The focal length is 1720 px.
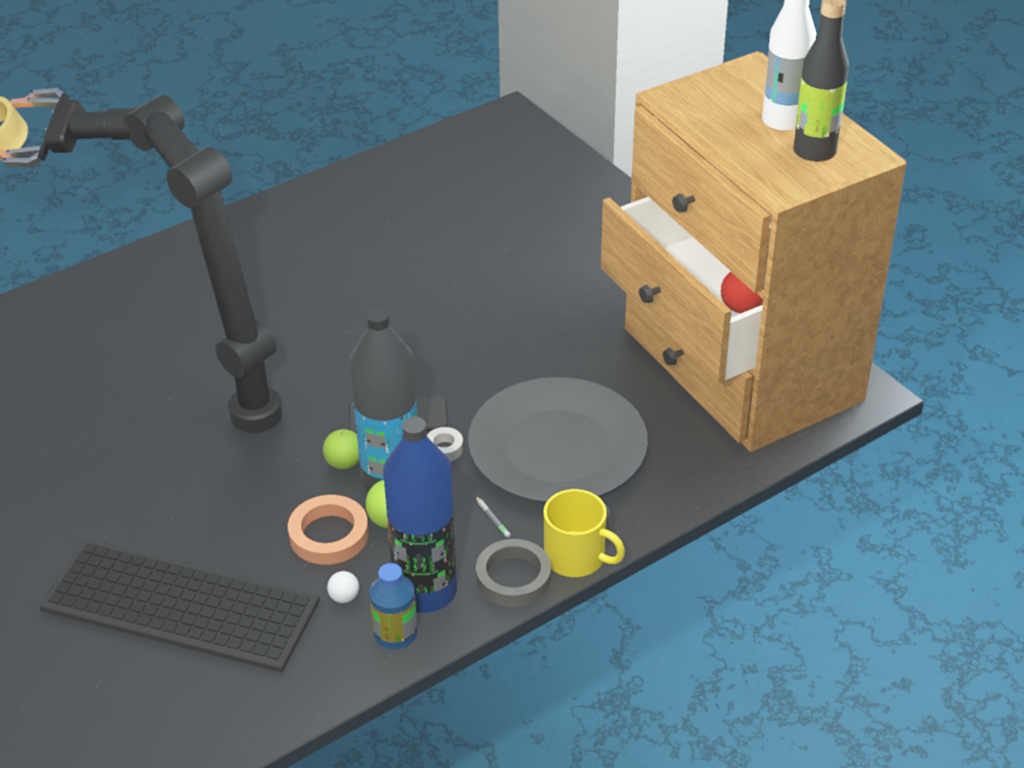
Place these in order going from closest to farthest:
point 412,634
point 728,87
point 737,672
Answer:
point 412,634 < point 728,87 < point 737,672

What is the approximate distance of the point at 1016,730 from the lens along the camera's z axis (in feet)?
10.159

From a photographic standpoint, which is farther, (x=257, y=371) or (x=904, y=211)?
(x=904, y=211)

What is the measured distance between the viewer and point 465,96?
183.55 inches

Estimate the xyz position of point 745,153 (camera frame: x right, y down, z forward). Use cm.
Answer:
(32.1, -31.7, 236.4)

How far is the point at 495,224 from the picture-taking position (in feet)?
9.780

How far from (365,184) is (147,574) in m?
0.968

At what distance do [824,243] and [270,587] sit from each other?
0.892m

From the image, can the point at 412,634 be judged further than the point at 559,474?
No

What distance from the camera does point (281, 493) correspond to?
2.505m

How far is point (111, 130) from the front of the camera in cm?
256.9

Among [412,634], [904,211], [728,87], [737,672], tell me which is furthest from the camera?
[904,211]

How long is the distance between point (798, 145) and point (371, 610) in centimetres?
85.4

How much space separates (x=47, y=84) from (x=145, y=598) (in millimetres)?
2755

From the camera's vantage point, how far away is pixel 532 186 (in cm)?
306.3

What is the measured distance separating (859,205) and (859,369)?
32.7 cm

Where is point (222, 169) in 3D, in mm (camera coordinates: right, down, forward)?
(-396, -293, 2350)

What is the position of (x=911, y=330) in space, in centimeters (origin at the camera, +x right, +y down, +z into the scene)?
(91.1, -12.2, 391.9)

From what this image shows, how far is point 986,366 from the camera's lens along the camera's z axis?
3825 mm

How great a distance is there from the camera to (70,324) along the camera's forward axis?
2795 millimetres

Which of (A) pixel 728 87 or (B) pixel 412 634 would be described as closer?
(B) pixel 412 634

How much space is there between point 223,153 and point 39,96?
1.811m

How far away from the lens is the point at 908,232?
13.749ft
